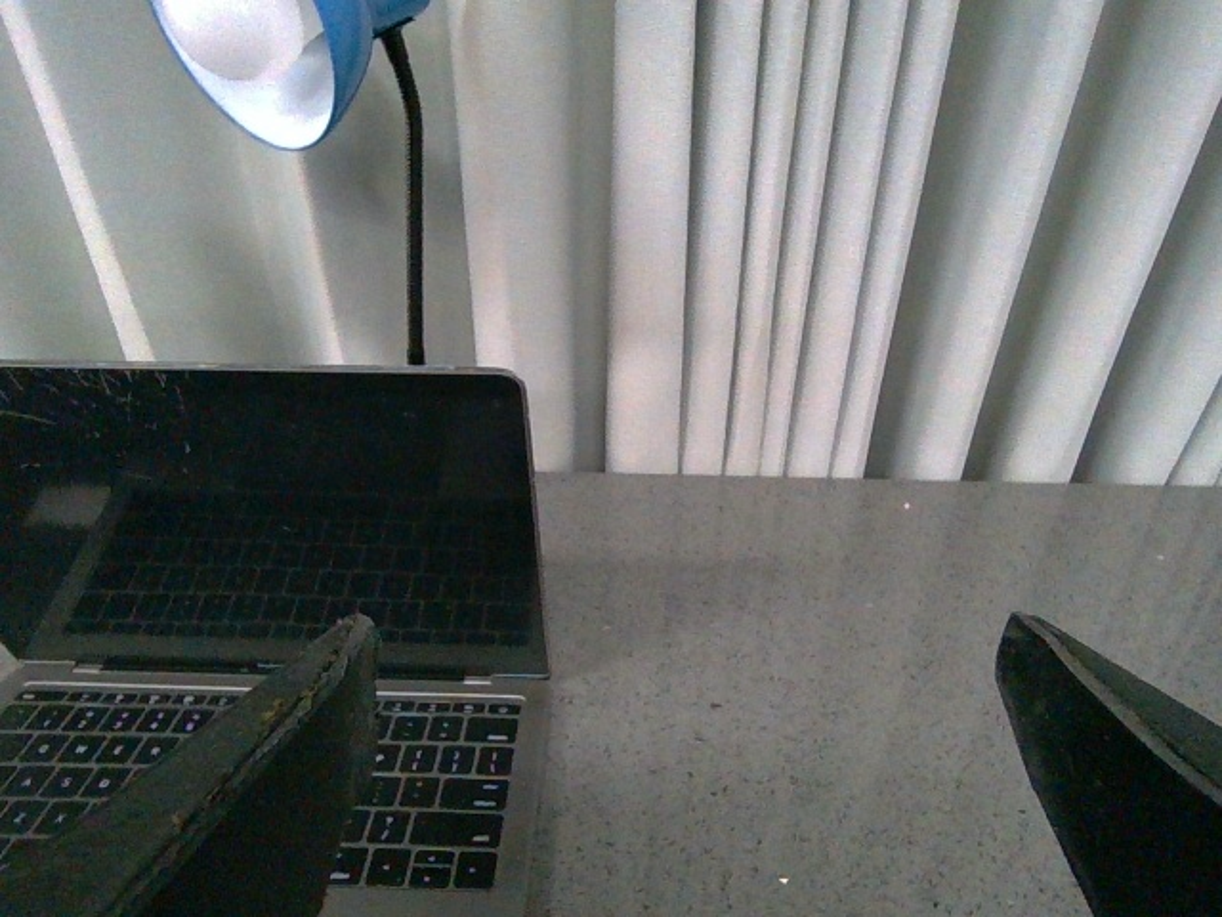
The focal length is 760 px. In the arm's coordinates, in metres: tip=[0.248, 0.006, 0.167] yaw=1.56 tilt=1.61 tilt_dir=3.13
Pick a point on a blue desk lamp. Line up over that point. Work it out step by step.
Blue desk lamp: pixel (281, 65)
Spot straight below the gripper: below the image
Error right in the image ~ -0.162 m
Error up in the image ~ 0.322 m
Image right, in the arm's axes = (cos(yaw), sin(yaw)) = (cos(1.56), sin(1.56)) = (0.011, 1.000)
Image up, in the arm's axes = (-sin(yaw), cos(yaw)) = (-1.000, 0.011)
Move = error right * image right + error up * image up = -0.162 * (0.011, 1.000) + 0.322 * (-1.000, 0.011) = (-0.324, -0.158) m
Goal = tip + move = (0.248, 0.006) + (-0.324, -0.158) = (-0.076, -0.152) m
Distance to move = sqrt((-0.324)**2 + (-0.158)**2) = 0.360 m
Lined up already (within 0.02 m)? 0.360 >= 0.02, so no
